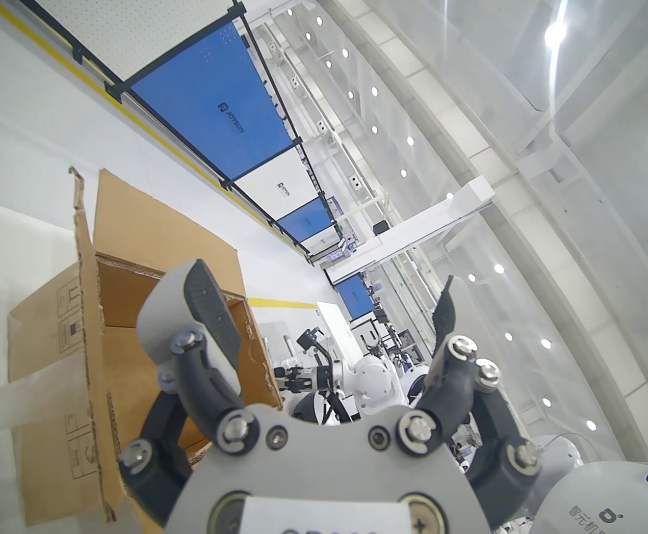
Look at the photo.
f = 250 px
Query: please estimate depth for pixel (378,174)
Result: The camera sees pixel (378,174) at a depth of 24.2 feet.
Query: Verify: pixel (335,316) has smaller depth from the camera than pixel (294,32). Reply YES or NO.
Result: YES
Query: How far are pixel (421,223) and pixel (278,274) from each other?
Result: The estimated distance from pixel (278,274) to pixel (421,223) is 13.0 feet.
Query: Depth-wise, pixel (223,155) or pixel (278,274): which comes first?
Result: The nearer to the camera, of pixel (223,155) and pixel (278,274), is pixel (223,155).
